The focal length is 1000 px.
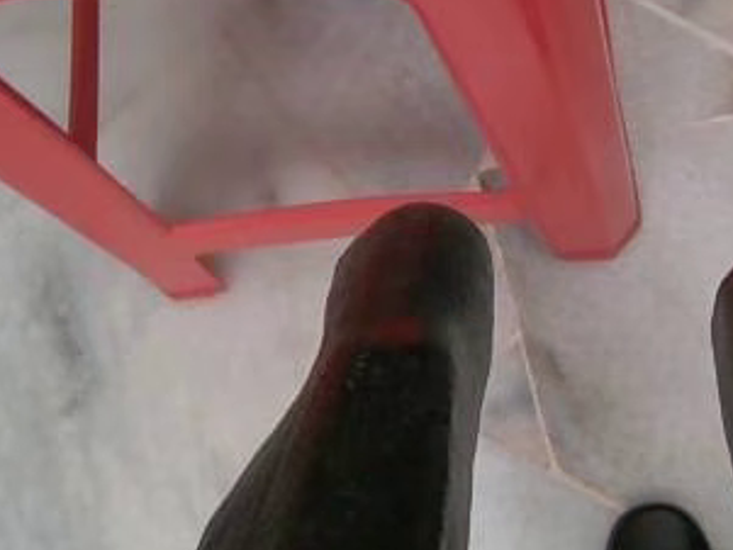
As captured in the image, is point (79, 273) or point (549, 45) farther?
point (79, 273)

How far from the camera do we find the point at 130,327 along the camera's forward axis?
725mm

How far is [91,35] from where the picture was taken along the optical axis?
0.635m

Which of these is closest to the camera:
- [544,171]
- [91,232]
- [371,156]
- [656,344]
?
[544,171]

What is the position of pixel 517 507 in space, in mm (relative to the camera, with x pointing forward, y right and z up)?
(644, 98, -151)

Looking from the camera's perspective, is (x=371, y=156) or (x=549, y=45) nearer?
(x=549, y=45)

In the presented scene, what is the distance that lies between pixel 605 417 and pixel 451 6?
1.261ft

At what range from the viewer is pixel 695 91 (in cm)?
66.0

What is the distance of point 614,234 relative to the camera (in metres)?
0.615

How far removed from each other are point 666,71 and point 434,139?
16.9cm

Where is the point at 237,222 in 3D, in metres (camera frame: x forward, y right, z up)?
(0.580, -0.071, 0.030)

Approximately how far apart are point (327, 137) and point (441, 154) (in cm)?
8.3

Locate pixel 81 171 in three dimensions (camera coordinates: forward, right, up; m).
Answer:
(0.496, -0.133, 0.050)

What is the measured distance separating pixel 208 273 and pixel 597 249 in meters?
0.252

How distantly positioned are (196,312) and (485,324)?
2.068 ft

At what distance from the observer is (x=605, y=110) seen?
44.8 centimetres

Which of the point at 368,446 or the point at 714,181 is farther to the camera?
the point at 714,181

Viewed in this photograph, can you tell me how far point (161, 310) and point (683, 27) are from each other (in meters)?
0.415

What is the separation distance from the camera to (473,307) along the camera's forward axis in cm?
9.2

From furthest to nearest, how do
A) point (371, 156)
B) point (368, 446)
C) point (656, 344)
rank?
point (371, 156)
point (656, 344)
point (368, 446)

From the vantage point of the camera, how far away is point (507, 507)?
0.645 metres

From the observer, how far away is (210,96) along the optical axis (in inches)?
29.05

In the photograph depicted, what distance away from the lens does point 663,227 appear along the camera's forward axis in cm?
65.0
